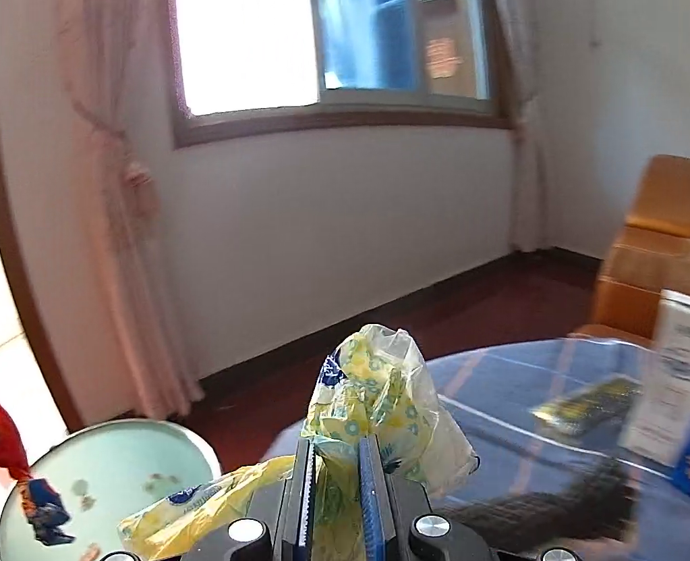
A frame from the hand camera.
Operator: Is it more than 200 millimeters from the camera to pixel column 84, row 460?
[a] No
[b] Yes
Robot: b
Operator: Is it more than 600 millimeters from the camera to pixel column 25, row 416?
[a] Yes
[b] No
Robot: a
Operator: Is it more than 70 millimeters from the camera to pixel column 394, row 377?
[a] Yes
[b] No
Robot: a
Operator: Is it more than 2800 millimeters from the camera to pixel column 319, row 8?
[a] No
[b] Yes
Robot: a
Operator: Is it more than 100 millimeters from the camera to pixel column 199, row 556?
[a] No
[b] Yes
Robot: a
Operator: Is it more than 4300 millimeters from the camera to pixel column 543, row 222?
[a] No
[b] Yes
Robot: a
